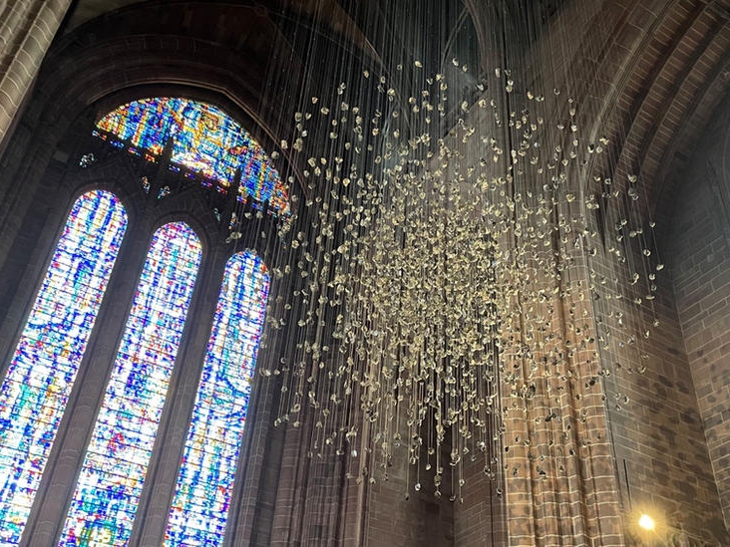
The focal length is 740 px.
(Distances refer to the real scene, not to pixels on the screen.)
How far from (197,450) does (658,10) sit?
8.45 meters

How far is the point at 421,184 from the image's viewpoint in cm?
808

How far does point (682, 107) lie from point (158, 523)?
28.7ft

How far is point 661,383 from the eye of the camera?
8838 millimetres

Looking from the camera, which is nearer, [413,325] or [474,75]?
[413,325]

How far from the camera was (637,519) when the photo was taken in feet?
24.0

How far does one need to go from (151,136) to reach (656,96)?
325 inches

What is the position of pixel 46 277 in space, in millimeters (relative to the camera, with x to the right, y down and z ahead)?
(-4472, 56, 10644)

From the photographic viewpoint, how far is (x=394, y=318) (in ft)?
25.3

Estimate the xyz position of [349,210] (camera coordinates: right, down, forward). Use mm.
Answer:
(-161, -663, 7826)

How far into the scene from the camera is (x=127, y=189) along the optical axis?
472 inches

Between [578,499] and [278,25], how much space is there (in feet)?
33.7

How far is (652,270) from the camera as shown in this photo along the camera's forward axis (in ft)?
32.4

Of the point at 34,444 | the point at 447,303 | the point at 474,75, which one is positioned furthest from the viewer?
the point at 474,75

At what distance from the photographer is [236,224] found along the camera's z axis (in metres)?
12.5

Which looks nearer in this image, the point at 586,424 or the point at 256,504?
the point at 586,424

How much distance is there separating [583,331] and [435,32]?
682 cm

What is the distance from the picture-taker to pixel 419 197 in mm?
7887

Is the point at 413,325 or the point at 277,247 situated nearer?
the point at 413,325

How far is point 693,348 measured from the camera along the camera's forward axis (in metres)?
9.38

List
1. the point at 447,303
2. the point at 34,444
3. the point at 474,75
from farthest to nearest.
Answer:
the point at 474,75 → the point at 34,444 → the point at 447,303

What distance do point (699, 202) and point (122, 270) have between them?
833 cm

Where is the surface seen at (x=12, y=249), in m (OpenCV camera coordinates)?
(-4.86, -0.33, 10.47)
